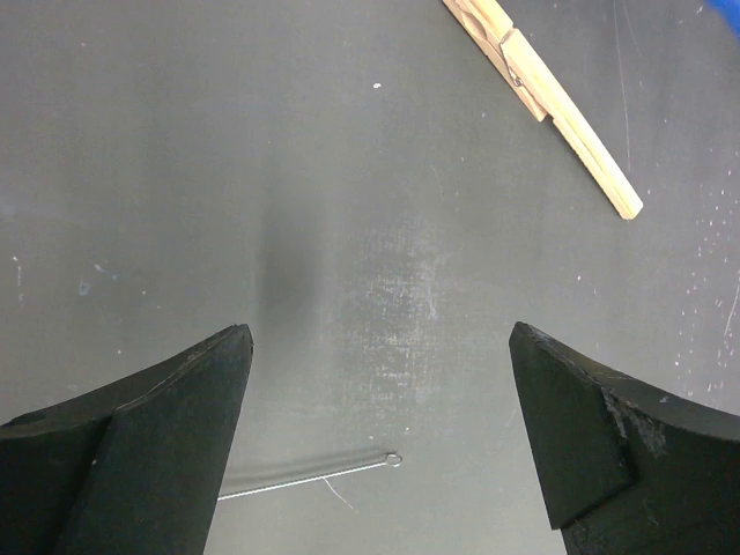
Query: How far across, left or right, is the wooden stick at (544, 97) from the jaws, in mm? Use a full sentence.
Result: The horizontal offset in the image from the tool tip to the wooden stick at (544, 97) is 90 millimetres right.
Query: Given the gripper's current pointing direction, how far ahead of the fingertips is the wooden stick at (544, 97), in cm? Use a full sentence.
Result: Counting only the direction the gripper points, the wooden stick at (544, 97) is ahead of the jaw tips by 15.4 centimetres.
